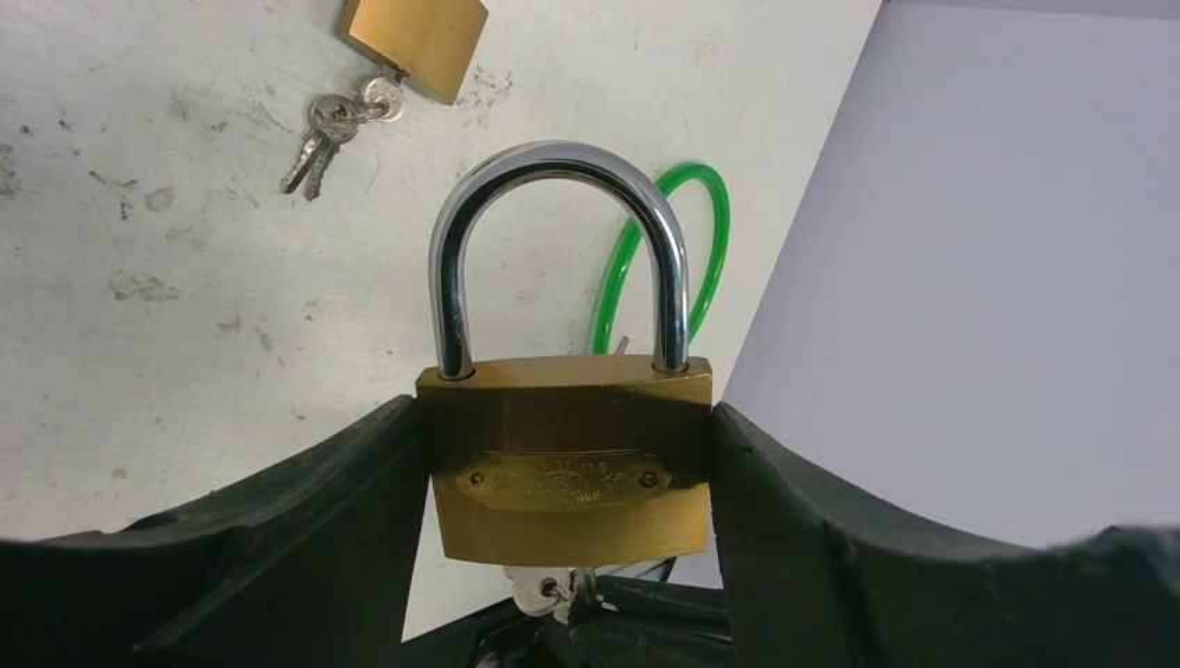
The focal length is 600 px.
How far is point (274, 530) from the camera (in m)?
0.073
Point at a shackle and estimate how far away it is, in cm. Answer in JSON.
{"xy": [539, 160], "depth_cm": 13.0}
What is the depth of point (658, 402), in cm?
13.6
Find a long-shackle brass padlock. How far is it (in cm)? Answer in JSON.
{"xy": [571, 432], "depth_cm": 13.9}
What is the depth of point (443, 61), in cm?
25.5
